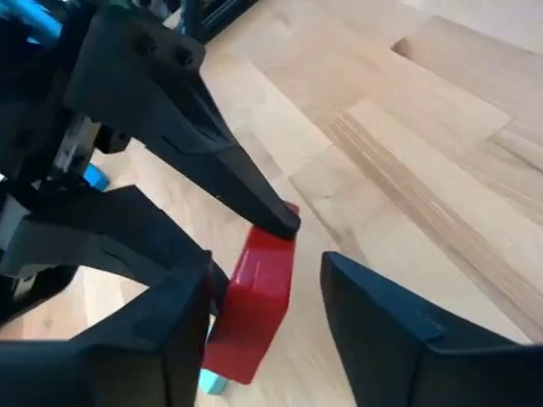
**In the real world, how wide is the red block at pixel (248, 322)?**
Approximately 15 mm.

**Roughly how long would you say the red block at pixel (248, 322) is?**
Approximately 42 mm.

